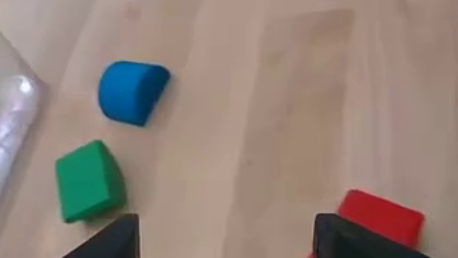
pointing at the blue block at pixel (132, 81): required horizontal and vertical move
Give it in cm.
4 cm left, 1 cm up

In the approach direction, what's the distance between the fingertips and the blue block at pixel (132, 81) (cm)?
16 cm

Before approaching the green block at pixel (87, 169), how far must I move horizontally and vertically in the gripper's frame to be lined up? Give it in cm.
6 cm left, 3 cm down

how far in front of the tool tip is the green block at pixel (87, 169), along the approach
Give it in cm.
12 cm

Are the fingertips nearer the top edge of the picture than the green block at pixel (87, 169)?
no

